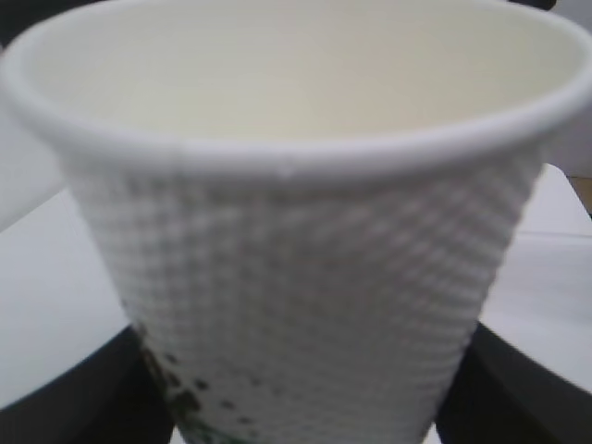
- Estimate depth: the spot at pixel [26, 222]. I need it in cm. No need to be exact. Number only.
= 48
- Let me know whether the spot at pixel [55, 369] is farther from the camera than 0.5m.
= no
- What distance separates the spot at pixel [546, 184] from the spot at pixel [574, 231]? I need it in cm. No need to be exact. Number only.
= 9
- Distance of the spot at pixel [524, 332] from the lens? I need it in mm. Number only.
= 315
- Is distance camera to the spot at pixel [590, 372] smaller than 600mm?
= yes
